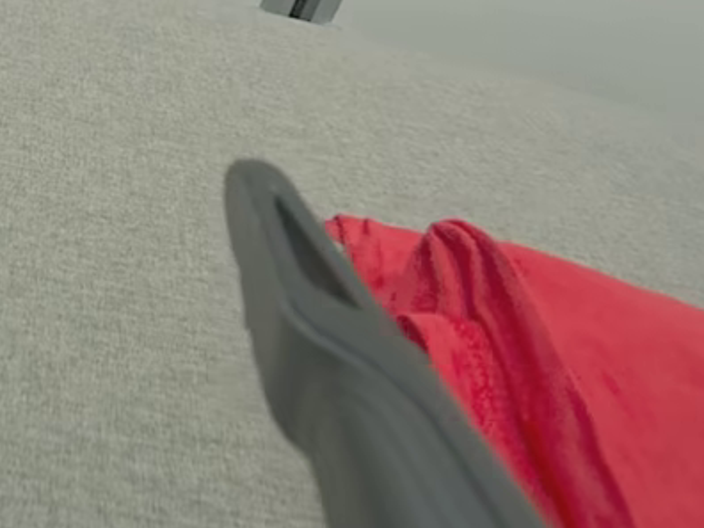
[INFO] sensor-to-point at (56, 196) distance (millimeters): 256
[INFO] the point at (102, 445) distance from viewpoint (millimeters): 203
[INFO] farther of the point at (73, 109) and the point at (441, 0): point at (441, 0)
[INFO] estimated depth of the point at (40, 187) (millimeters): 255
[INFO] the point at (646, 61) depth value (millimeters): 892
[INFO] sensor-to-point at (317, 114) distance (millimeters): 361
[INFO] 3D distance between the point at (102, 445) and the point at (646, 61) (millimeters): 797
